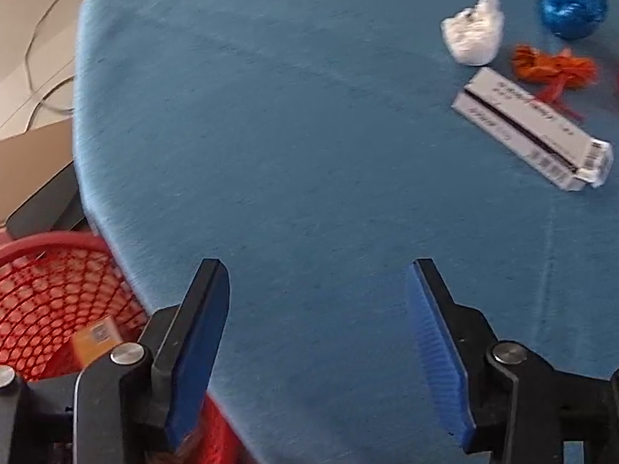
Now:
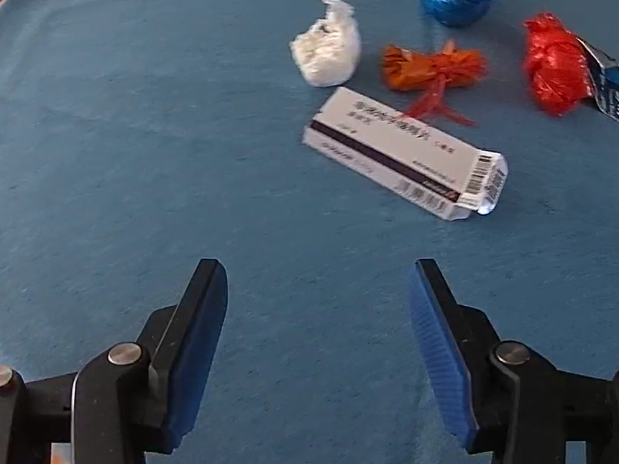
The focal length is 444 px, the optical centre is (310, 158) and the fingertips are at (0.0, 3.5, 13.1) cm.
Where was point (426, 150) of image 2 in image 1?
[552, 129]
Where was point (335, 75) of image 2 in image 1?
[480, 56]
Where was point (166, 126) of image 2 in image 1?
[328, 71]
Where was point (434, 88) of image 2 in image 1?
[555, 83]
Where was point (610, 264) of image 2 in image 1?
out of view
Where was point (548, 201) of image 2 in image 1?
out of view
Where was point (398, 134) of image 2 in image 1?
[532, 113]
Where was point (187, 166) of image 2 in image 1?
[349, 108]
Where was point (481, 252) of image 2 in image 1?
[588, 221]
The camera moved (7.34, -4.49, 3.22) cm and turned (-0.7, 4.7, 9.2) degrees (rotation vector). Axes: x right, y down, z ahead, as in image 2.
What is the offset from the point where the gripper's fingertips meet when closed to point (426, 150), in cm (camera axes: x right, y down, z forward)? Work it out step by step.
Same point in image 1: (552, 129)
Lens distortion: too large to triangulate
Depth ≈ 26.8 cm
Right of the camera = (x − centre x) × depth / focal length = (426 − 310) × 26.8 / 444 = 7.0 cm
Down from the camera = (y − centre y) × depth / focal length = (150 − 158) × 26.8 / 444 = -0.5 cm
Offset = (right, down, depth) − fingertips = (7.0, -0.5, 26.8) − (0.0, 3.5, 13.1) = (7.0, -4.0, 13.7) cm
Between the fingers? no
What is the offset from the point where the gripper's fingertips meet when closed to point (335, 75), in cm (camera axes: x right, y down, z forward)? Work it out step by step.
Same point in image 1: (480, 56)
Lens distortion: too large to triangulate
Depth ≈ 30.1 cm
Right of the camera = (x − centre x) × depth / focal length = (335 − 310) × 30.1 / 444 = 1.7 cm
Down from the camera = (y − centre y) × depth / focal length = (75 − 158) × 30.1 / 444 = -5.6 cm
Offset = (right, down, depth) − fingertips = (1.7, -5.6, 30.1) − (0.0, 3.5, 13.1) = (1.7, -9.1, 17.0) cm
Between the fingers? no
